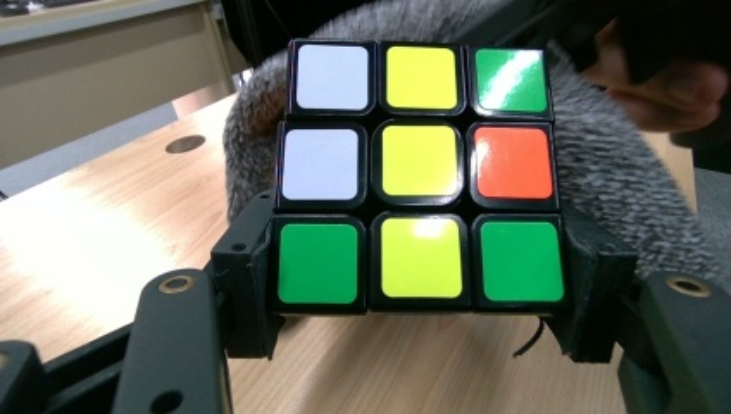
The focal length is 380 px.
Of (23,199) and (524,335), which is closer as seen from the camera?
(524,335)

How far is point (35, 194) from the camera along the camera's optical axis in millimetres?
401

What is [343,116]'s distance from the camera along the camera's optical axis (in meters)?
0.086

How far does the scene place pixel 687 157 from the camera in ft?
1.121

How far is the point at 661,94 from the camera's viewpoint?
155mm

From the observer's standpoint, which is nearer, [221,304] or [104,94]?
[221,304]

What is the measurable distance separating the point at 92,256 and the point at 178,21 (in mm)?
1631

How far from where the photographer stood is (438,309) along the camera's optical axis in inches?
3.01

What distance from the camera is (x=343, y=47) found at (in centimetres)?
8.9

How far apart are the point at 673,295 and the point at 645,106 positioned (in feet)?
0.458

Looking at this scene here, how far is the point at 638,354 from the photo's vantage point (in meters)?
0.066

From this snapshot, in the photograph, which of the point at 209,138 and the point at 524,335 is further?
the point at 209,138

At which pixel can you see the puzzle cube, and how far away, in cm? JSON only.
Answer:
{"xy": [419, 173], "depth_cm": 8.4}

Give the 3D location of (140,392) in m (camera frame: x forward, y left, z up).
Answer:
(0.048, 0.029, -0.024)

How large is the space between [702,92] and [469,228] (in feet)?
0.439

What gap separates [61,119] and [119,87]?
242 millimetres

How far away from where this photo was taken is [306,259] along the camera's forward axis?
3.13 inches

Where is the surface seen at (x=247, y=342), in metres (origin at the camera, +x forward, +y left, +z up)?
(0.079, 0.025, -0.029)
